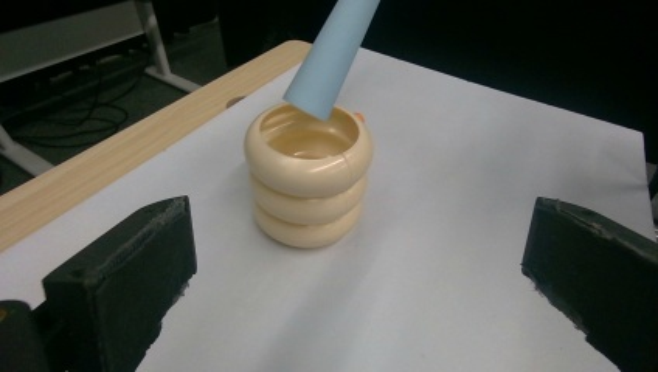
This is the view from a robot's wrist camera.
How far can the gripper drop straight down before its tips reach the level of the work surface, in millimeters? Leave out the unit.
172
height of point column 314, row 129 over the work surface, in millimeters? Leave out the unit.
74
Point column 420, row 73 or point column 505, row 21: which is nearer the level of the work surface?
point column 420, row 73
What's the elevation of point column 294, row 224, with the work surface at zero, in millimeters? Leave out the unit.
34
